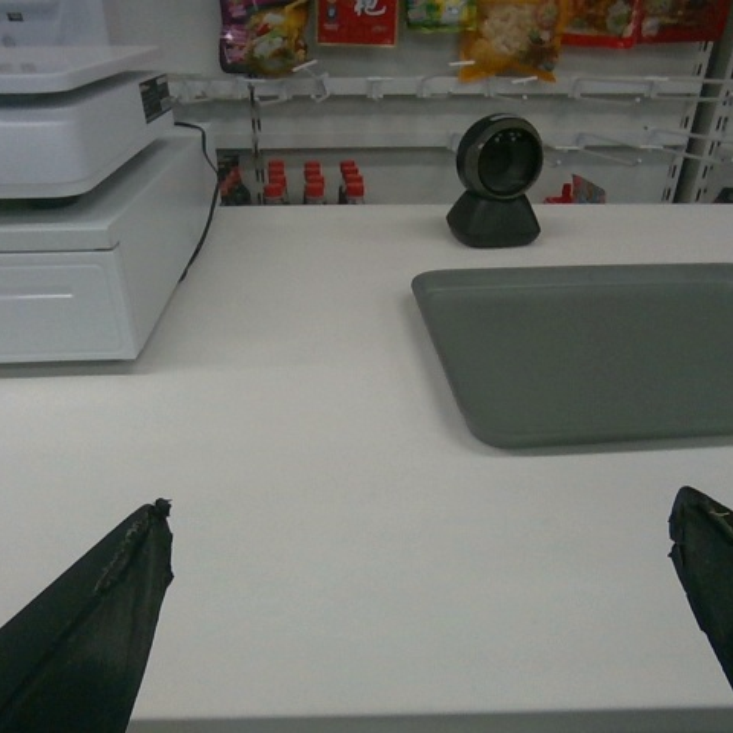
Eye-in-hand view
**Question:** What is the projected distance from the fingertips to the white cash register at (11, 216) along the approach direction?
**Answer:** Roughly 343 millimeters

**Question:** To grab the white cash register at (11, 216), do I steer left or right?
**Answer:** Left

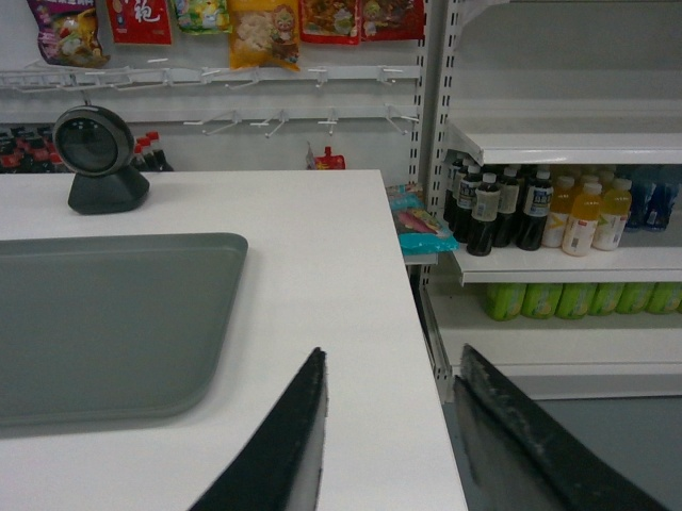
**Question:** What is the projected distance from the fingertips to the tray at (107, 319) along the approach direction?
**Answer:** Roughly 223 millimeters

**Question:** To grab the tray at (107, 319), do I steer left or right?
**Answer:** Left

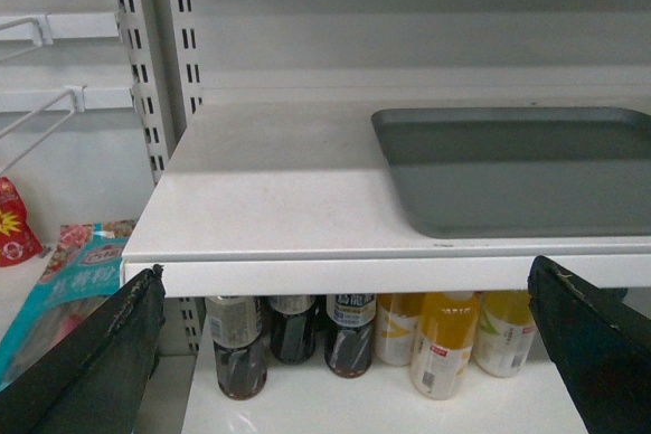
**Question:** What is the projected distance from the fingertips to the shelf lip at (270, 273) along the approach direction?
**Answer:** Roughly 198 millimeters

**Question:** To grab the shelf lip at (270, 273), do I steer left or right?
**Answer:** Left

